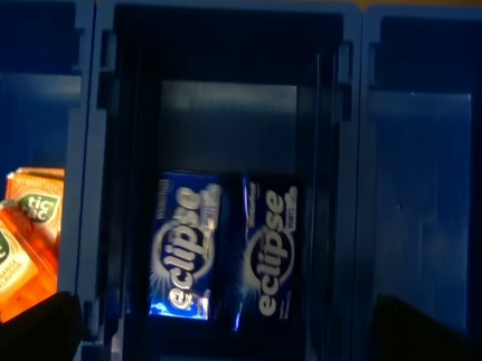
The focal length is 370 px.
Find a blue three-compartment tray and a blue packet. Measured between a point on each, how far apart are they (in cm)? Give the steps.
Blue three-compartment tray: pixel (413, 105), depth ≈ 21.5 cm
Blue packet: pixel (186, 219), depth ≈ 18.8 cm
Gap in the image plane ≈ 14.5 cm
Depth gap = 21.5 - 18.8 = 2.7 cm
Straight-line distance = sqrt(gap in the image plane^2 + depth gap^2) = sqrt(14.5^2 + 2.7^2) = 14.7 cm
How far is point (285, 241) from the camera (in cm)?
18.1
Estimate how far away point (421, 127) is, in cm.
21.4
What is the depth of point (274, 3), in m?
0.14
